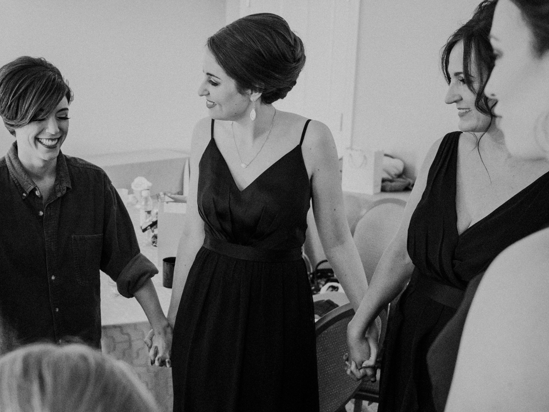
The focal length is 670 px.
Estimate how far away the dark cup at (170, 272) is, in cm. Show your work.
Opposite edges: (169, 256), (165, 287)
Real span ≈ 12.0 cm
Span in the image = sqrt((169 - 165)^2 + (287 - 256)^2) = 31 px
Depth = focal length * real span / span in the image = 670 * 12.0 / 31 = 259.4 cm
